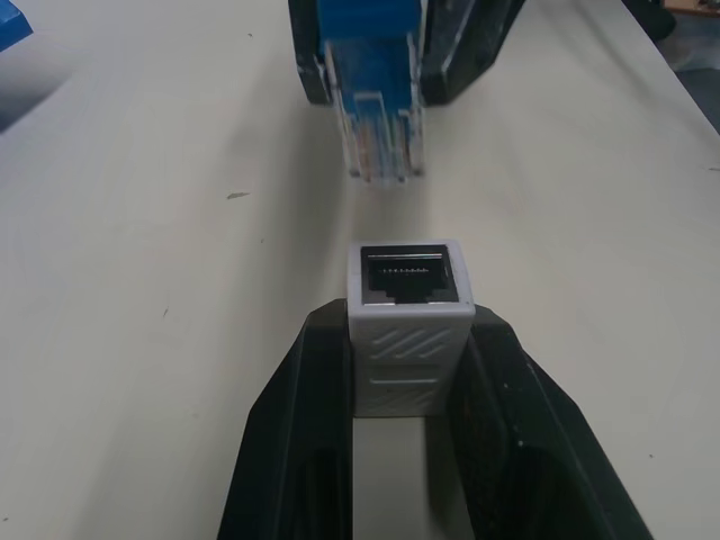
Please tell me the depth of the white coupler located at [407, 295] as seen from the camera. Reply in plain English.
The white coupler located at [407, 295] is at a depth of 0.074 m.
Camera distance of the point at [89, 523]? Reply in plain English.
Measured from the camera, the point at [89, 523] is 0.084 m away.
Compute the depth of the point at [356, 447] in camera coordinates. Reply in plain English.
The picture puts the point at [356, 447] at a depth of 0.089 m.
